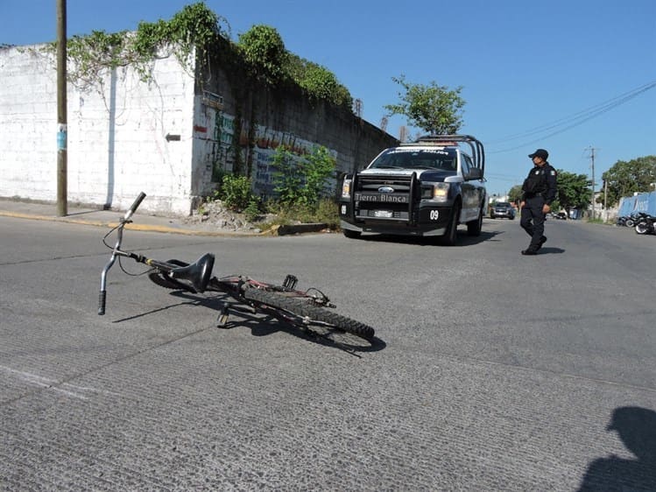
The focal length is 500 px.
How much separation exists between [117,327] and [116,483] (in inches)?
77.8

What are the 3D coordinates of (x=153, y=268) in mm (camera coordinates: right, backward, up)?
(-1353, -3896, -173)

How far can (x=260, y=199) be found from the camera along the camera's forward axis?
14.1 m

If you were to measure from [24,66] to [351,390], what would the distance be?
15.4 m

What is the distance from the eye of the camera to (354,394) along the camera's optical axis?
268cm

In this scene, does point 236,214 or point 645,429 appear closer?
point 645,429

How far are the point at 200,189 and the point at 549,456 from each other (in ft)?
37.6

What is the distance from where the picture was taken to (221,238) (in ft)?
33.4

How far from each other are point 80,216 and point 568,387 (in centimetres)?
1176

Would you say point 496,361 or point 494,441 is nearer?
point 494,441

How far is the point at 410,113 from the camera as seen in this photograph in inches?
1073

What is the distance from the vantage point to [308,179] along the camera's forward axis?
14305 millimetres

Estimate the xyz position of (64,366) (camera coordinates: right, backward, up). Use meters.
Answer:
(-1.51, -2.87, -0.69)

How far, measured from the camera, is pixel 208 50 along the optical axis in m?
12.3

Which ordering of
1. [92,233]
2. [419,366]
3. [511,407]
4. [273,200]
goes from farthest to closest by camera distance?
[273,200], [92,233], [419,366], [511,407]

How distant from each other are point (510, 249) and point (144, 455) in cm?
893

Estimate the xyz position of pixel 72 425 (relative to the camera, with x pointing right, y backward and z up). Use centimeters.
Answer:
(-113, -221, -79)

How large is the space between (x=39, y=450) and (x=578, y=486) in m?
2.13

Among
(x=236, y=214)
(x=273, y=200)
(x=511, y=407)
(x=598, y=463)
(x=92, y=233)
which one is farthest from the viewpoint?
(x=273, y=200)

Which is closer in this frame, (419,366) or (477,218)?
(419,366)

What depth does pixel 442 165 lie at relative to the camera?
1044cm

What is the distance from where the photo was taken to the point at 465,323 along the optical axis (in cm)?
417

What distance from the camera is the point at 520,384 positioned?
2.93m
